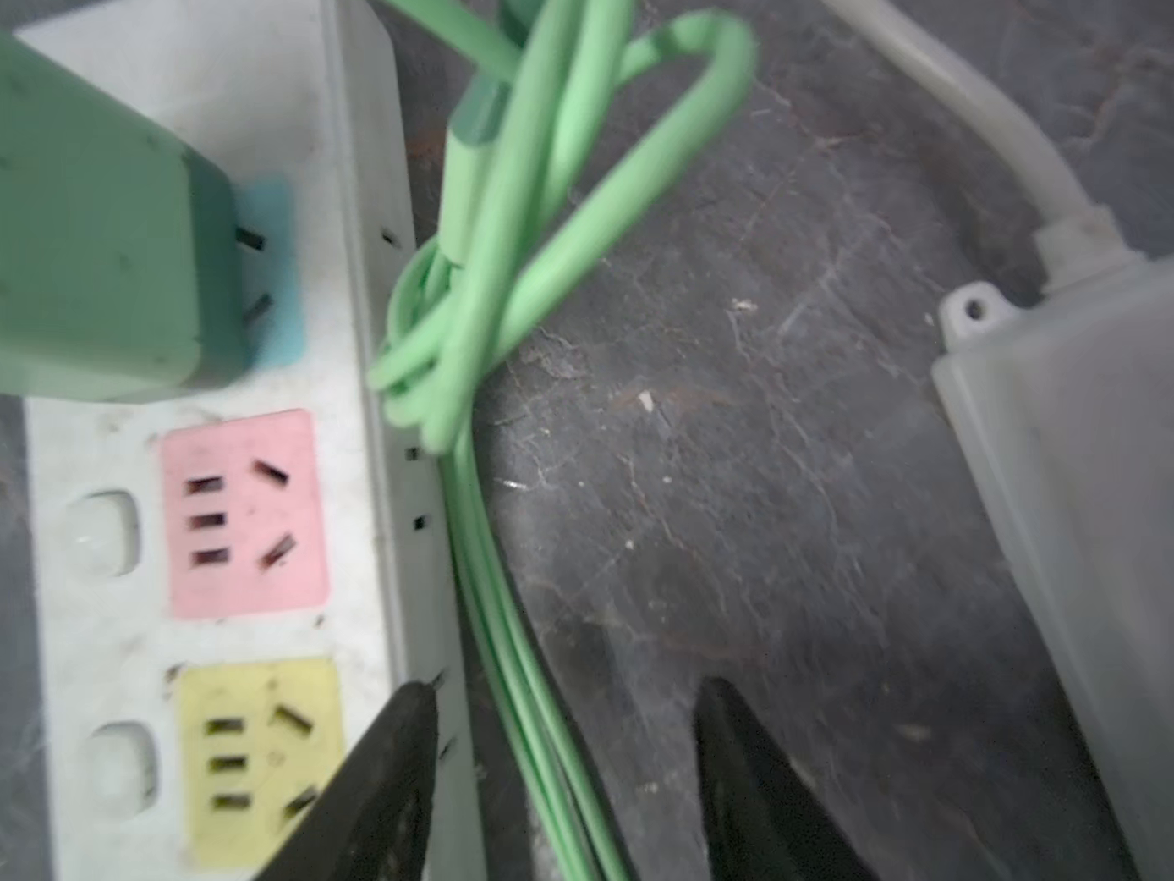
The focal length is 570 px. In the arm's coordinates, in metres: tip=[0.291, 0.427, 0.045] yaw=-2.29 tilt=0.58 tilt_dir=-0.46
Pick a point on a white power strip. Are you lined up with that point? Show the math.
White power strip: pixel (250, 52)
Going straight down, the gripper lands at: (582, 658)
Offset right in the image ≈ -0.060 m
Offset up in the image ≈ 0.114 m
Image right, in the arm's axes = (cos(yaw), sin(yaw)) = (cos(-2.29), sin(-2.29)) = (-0.659, -0.752)
Image up, in the arm's axes = (-sin(yaw), cos(yaw)) = (0.752, -0.659)
Move = offset right · image right + offset up · image up = -0.060 · (-0.659, -0.752) + 0.114 · (0.752, -0.659) = (0.125, -0.030) m
Target = tip + move = (0.291, 0.427) + (0.125, -0.030) = (0.416, 0.397) m
Distance to move = √(0.125² + (-0.030)²) = 0.129 m
Lined up (within 0.02 m)? 0.129 ≥ 0.02, so no
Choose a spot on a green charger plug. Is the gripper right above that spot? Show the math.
Green charger plug: pixel (2, 235)
Going straight down, the gripper lands at: (582, 658)
Offset right in the image ≈ -0.059 m
Offset up in the image ≈ 0.066 m
Image right, in the arm's axes = (cos(yaw), sin(yaw)) = (cos(-2.29), sin(-2.29)) = (-0.659, -0.752)
Image up, in the arm's axes = (-sin(yaw), cos(yaw)) = (0.752, -0.659)
Move = offset right · image right + offset up · image up = -0.059 · (-0.659, -0.752) + 0.066 · (0.752, -0.659) = (0.089, 0.001) m
Target = tip + move = (0.291, 0.427) + (0.089, 0.001) = (0.380, 0.428) m
Distance to move = √(0.089² + 0.001²) = 0.089 m
Lined up (within 0.02 m)? 0.089 ≥ 0.02, so no
